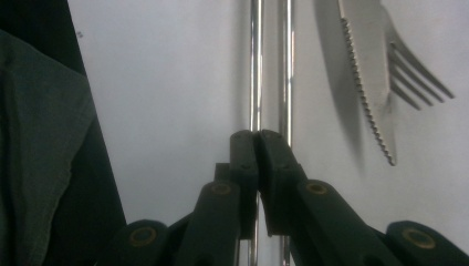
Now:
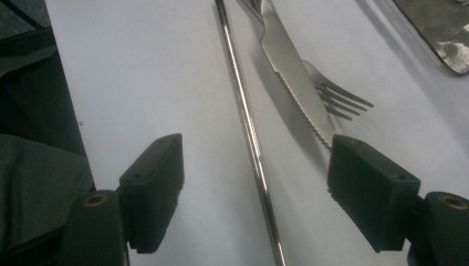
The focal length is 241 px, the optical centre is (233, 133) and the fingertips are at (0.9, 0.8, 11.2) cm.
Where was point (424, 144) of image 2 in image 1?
out of view
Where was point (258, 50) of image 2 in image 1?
out of view
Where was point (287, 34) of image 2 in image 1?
out of view
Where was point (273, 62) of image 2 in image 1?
[343, 4]
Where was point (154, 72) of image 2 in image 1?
out of view
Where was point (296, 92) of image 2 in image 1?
[361, 54]
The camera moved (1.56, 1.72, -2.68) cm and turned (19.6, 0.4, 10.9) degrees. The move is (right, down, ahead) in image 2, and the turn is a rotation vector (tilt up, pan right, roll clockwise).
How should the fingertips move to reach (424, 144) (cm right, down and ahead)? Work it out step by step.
Match in image 1: out of view, so can't triangulate
Estimated depth ≈ 15.4 cm
Right of the camera = (x − centre x) × depth / focal length = (424 − 233) × 15.4 / 241 = 12.2 cm
Down from the camera = (y − centre y) × depth / focal length = (144 − 133) × 15.4 / 241 = 0.7 cm
Offset = (right, down, depth) − fingertips = (12.2, 0.7, 15.4) − (0.9, 0.8, 11.2) = (11.3, -0.1, 4.2) cm
Is that point where the fingertips would close? no
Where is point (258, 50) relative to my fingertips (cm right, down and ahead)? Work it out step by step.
Match in image 1: out of view, so can't triangulate
Estimated depth ≈ 17.2 cm
Right of the camera = (x − centre x) × depth / focal length = (258 − 233) × 17.2 / 241 = 1.8 cm
Down from the camera = (y − centre y) × depth / focal length = (50 − 133) × 17.2 / 241 = -5.9 cm
Offset = (right, down, depth) − fingertips = (1.8, -5.9, 17.2) − (0.9, 0.8, 11.2) = (0.9, -6.7, 6.0) cm
Is that point where the fingertips would close? no
